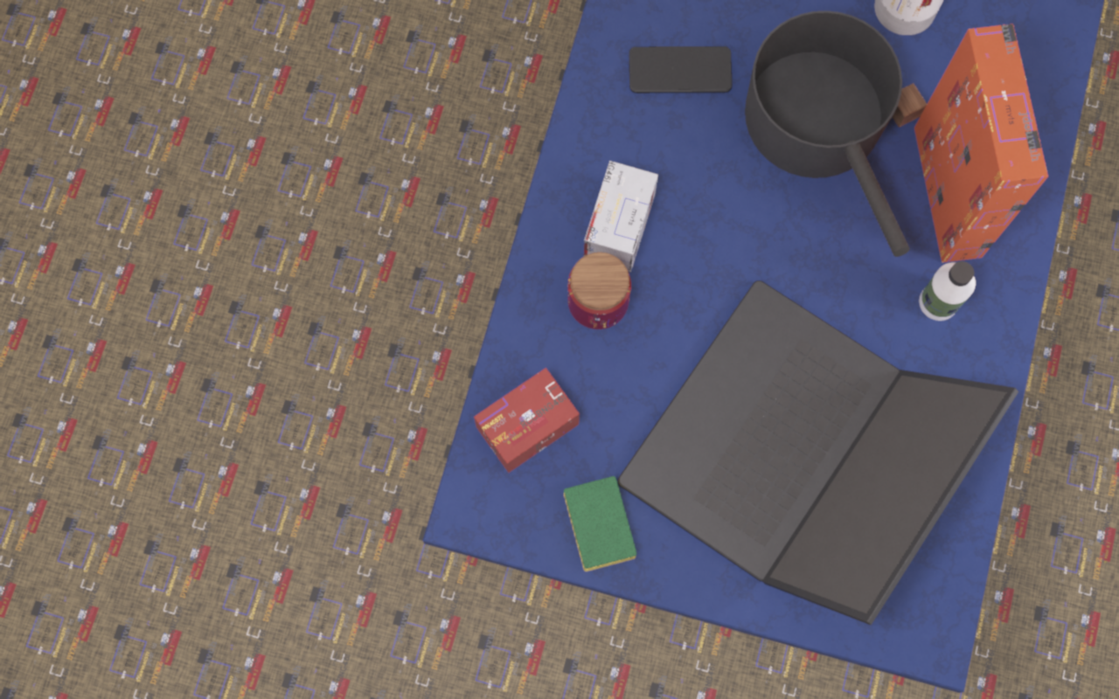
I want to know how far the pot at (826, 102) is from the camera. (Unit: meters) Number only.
2.16
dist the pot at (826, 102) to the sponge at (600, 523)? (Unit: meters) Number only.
0.68
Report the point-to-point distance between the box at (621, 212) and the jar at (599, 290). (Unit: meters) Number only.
0.12
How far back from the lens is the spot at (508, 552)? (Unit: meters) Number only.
1.99
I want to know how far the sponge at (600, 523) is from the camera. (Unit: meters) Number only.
1.97
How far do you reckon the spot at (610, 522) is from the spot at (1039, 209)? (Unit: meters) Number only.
0.75
